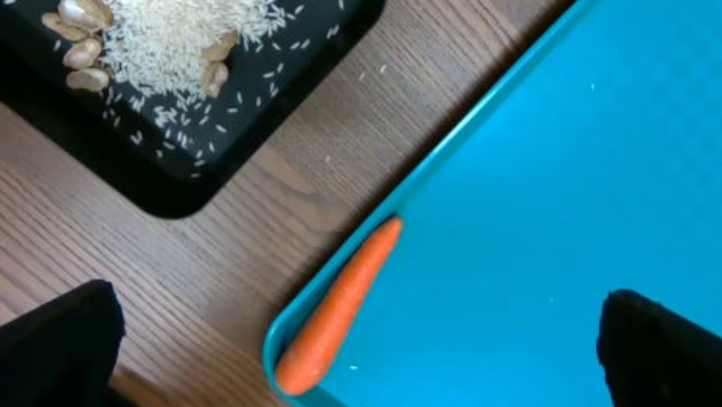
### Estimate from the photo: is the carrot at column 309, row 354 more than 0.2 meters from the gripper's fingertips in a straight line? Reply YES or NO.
YES

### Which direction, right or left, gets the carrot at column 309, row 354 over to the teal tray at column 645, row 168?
right

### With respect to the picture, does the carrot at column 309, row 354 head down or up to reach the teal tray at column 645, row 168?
up

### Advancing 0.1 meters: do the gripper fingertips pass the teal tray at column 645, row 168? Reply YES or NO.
NO

